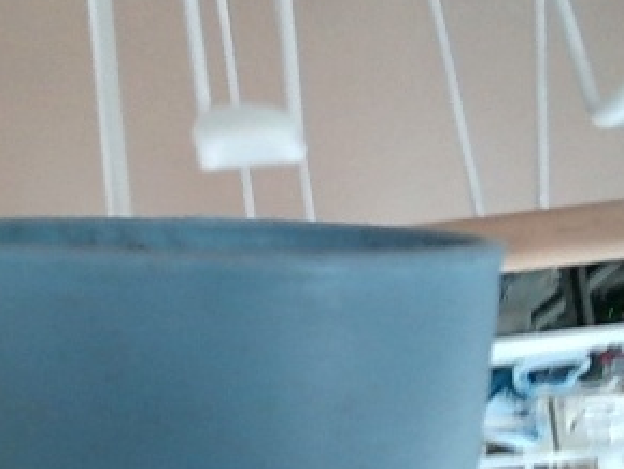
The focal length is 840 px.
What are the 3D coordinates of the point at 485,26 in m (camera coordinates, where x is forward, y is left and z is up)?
(0.462, -0.091, 0.109)

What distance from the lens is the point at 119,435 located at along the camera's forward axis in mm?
79

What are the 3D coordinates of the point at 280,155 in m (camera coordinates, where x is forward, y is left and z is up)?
(0.216, 0.008, 0.020)

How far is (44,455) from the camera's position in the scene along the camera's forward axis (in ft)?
0.264

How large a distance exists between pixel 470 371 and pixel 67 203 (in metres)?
0.583

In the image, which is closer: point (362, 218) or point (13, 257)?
point (13, 257)

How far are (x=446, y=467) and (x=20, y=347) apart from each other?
51mm

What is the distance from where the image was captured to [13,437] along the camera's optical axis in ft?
0.266

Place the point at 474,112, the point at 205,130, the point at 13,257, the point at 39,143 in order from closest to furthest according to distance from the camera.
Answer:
the point at 13,257 → the point at 205,130 → the point at 39,143 → the point at 474,112

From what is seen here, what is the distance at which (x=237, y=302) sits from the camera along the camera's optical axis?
78 millimetres

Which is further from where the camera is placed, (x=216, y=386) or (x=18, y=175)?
(x=18, y=175)

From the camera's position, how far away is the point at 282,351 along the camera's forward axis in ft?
0.266

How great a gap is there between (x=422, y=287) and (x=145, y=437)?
0.032 m

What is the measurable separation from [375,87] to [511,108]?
109 mm

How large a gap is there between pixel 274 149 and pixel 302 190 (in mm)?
451

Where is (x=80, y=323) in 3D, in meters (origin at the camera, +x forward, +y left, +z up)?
(0.077, 0.022, -0.008)

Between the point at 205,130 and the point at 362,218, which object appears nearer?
the point at 205,130

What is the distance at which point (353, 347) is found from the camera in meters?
0.085

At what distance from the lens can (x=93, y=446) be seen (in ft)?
0.261

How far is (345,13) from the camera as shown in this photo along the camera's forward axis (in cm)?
43.2

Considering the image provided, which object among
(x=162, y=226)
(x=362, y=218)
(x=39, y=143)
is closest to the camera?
(x=162, y=226)

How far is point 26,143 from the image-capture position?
526 mm
